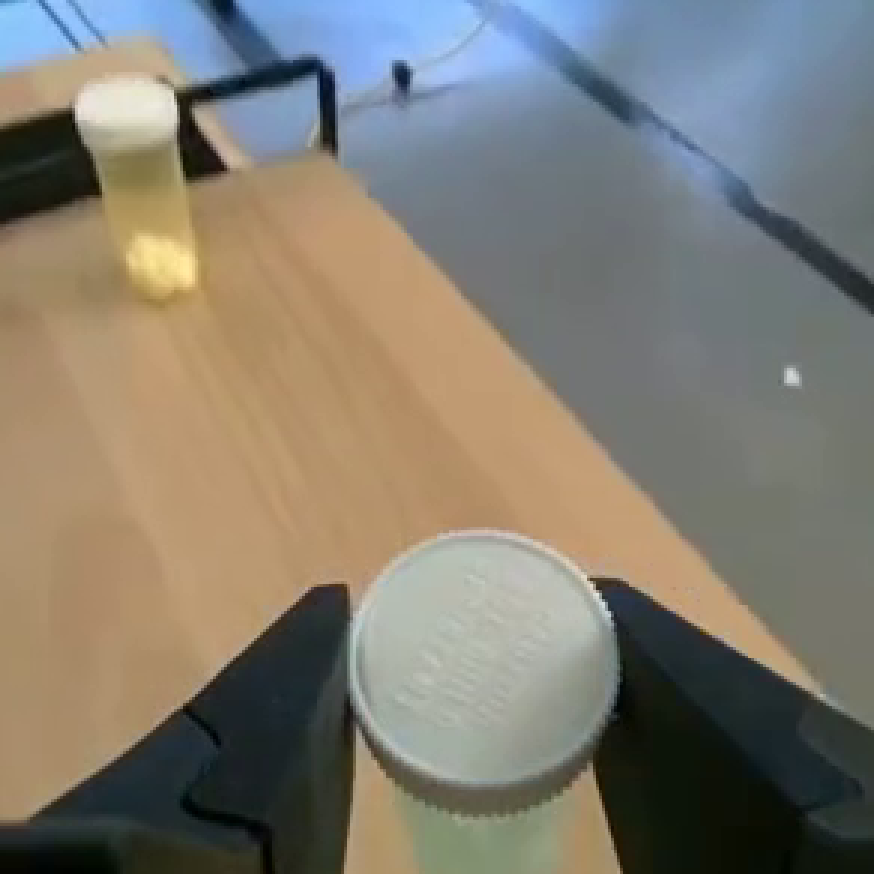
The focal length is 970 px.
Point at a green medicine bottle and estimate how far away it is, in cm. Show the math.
Location: (477, 701)
Edge pixels: (374, 758), (618, 652)
Apparent size = √((618 - 374)² + (758 - 652)²) = 266 px
Physical size ≈ 2.5 cm
Depth = focal length · physical size / apparent size = 970 · 2.5 / 266 = 9.1 cm
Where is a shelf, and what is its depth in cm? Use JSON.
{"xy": [7, 486], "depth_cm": 24.8}
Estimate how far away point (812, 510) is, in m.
1.478
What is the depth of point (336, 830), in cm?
8.6
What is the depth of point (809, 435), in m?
1.574
